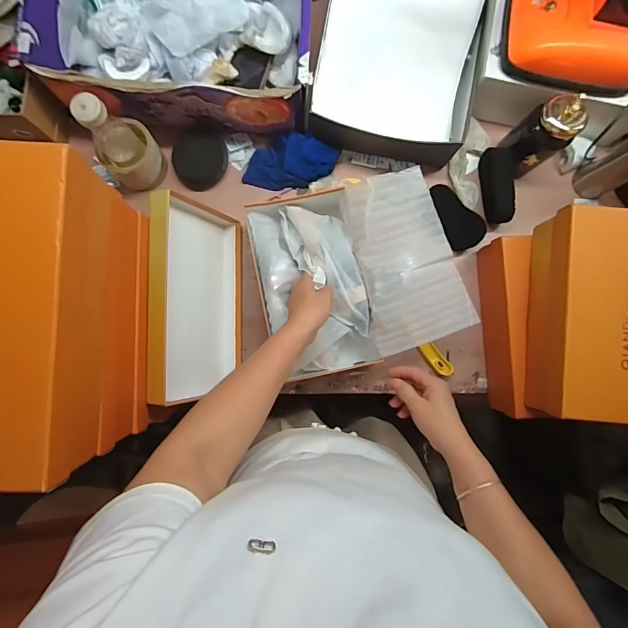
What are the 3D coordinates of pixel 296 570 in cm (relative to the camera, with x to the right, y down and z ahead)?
(-1.1, 16.4, 25.0)

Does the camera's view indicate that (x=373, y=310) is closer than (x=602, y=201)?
Yes

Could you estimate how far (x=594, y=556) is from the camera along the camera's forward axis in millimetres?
703

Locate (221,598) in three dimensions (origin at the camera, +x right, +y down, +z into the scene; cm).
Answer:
(-5.4, 16.6, 22.8)

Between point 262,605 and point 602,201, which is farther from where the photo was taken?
point 602,201

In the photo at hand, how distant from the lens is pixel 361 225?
606mm

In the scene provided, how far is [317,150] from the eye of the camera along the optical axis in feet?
2.15

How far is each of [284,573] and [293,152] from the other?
0.59 metres

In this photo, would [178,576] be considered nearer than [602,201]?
Yes

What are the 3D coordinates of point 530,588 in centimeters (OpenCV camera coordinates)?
(21.6, 27.5, 39.1)

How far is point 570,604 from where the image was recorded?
1.246ft

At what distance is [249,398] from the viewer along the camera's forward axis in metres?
0.44

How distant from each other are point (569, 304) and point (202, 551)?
0.52 meters

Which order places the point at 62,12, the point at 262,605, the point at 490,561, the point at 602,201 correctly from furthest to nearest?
1. the point at 602,201
2. the point at 62,12
3. the point at 490,561
4. the point at 262,605

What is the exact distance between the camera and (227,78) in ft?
2.15

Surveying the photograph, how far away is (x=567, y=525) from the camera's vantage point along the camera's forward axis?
2.540 ft

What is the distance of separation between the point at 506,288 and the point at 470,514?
34.2 cm

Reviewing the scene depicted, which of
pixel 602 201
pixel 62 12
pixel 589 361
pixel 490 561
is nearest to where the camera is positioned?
pixel 490 561

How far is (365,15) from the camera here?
64.4 centimetres

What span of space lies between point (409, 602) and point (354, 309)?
0.41 metres

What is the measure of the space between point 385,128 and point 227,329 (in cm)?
43.9

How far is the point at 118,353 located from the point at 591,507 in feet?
2.85

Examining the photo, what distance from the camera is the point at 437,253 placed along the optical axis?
61.1 cm
